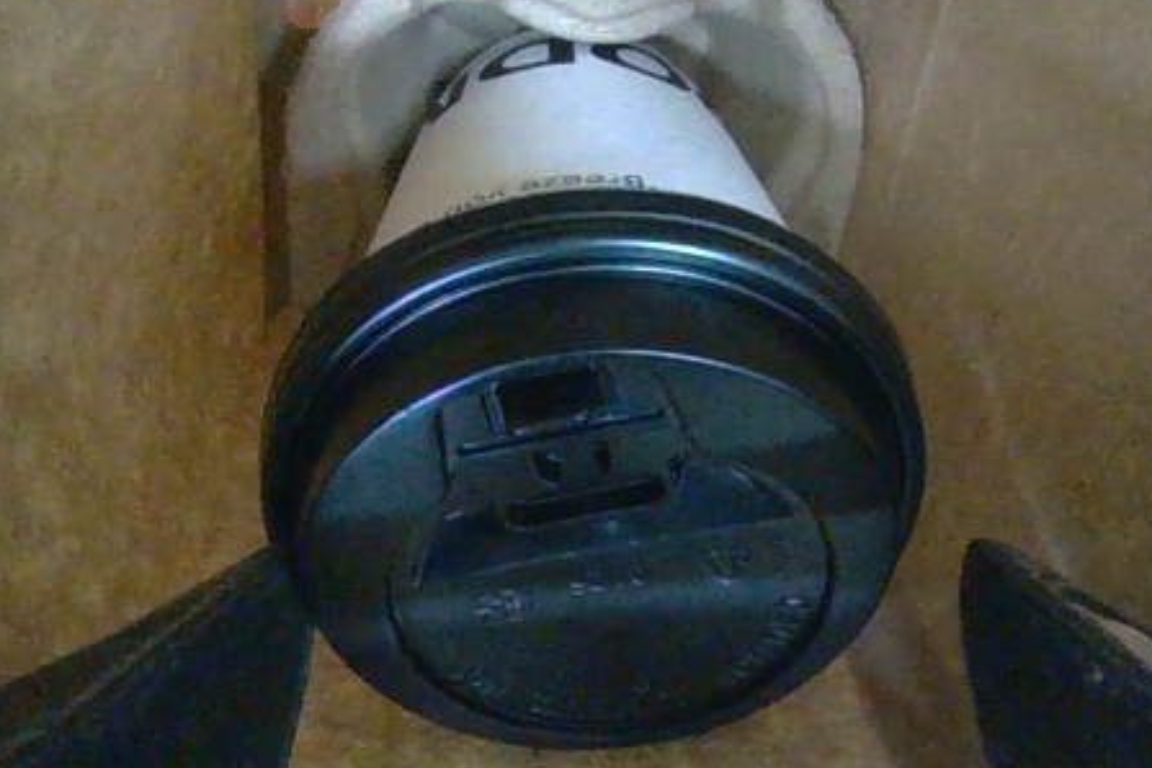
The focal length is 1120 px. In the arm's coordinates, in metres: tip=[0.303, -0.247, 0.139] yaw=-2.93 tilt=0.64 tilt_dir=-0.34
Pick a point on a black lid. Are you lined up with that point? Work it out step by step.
Black lid: at (594, 436)
Where the gripper would land if lowered vertically: (631, 559)
Gap right in the image ≈ 0.001 m
Gap up in the image ≈ 0.024 m
Image right, in the arm's axes = (cos(yaw), sin(yaw)) = (cos(-2.93), sin(-2.93)) = (-0.978, -0.210)
Image up, in the arm's axes = (-sin(yaw), cos(yaw)) = (0.210, -0.978)
Move = gap right × image right + gap up × image up = 0.001 × (-0.978, -0.210) + 0.024 × (0.210, -0.978) = (0.004, -0.024) m
Target = tip + move = (0.303, -0.247) + (0.004, -0.024) = (0.307, -0.271) m
Length of the move = √(0.004² + (-0.024)²) = 0.024 m
Lined up (within 0.02 m)? 0.024 ≥ 0.02, so no
